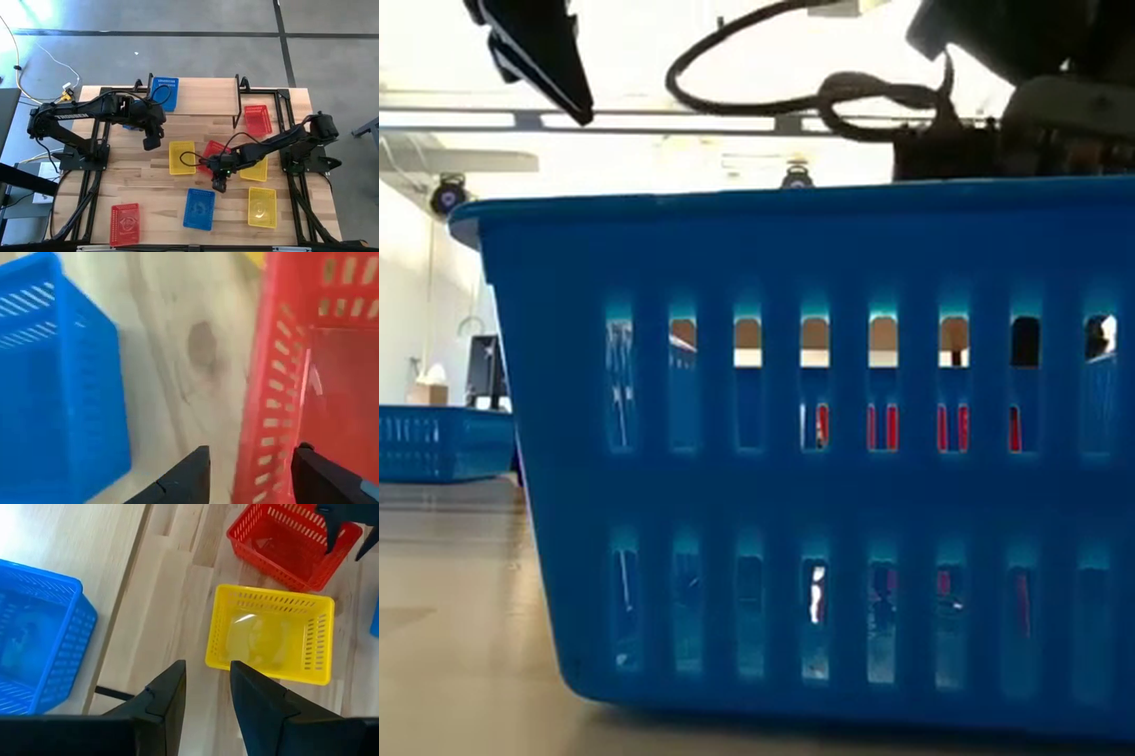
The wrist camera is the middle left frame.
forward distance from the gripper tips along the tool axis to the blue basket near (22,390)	7.8 cm.
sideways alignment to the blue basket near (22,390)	Left: 14.4 cm.
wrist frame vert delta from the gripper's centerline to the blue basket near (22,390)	Up: 0.3 cm.
